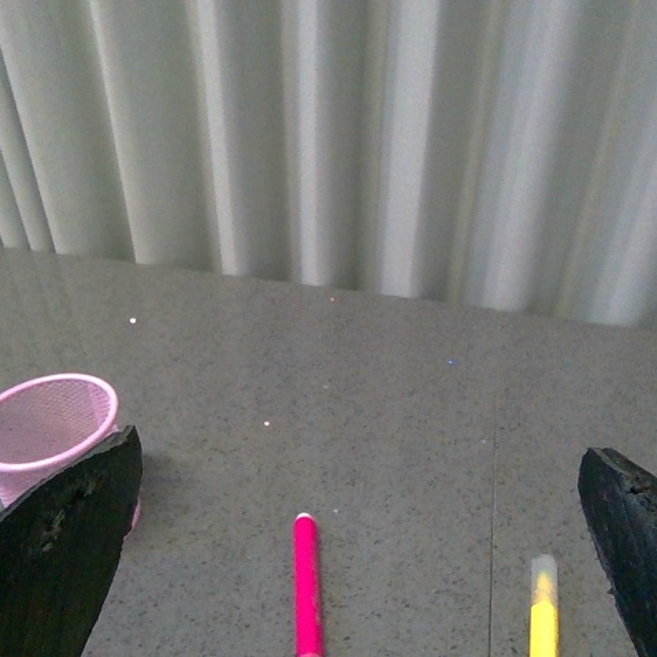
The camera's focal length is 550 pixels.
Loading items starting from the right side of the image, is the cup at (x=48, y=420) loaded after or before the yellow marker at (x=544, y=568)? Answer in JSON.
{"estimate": "after"}
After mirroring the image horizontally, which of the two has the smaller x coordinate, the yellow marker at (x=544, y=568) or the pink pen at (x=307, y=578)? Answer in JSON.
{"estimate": "the yellow marker"}
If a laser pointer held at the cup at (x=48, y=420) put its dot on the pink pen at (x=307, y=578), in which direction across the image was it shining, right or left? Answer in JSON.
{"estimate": "right"}
